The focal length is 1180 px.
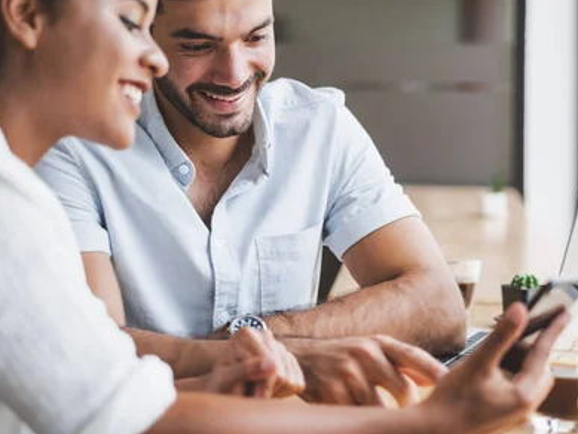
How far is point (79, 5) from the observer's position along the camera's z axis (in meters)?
1.30

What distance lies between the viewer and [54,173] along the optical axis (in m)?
2.02

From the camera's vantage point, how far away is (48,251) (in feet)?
3.69

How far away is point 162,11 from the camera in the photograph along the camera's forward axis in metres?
2.02

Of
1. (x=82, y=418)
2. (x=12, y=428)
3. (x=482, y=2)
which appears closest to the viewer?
(x=82, y=418)

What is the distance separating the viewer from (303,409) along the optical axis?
1194 millimetres

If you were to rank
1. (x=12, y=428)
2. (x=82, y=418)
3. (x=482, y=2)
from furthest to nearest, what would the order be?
(x=482, y=2)
(x=12, y=428)
(x=82, y=418)

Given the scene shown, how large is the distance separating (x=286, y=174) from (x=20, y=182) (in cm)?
101

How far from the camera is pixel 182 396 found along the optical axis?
1.17 m

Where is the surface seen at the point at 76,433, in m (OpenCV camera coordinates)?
(-0.19, 0.20, 1.09)

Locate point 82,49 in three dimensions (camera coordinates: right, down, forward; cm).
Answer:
(-23, -18, 131)

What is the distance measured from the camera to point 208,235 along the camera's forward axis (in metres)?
2.03

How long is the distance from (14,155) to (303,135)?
96 centimetres

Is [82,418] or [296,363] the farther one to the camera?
[296,363]

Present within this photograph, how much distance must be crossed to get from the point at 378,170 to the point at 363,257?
0.18 metres

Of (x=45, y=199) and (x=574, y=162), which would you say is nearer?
(x=45, y=199)

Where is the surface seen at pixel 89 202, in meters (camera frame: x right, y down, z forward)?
(-0.34, -0.02, 2.03)

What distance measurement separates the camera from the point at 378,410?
1.21m

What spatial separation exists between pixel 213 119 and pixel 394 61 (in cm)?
404

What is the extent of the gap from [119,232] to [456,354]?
0.61 meters

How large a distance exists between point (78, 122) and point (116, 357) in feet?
1.14

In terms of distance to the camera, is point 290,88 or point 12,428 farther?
point 290,88

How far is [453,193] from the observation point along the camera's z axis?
5.56 meters
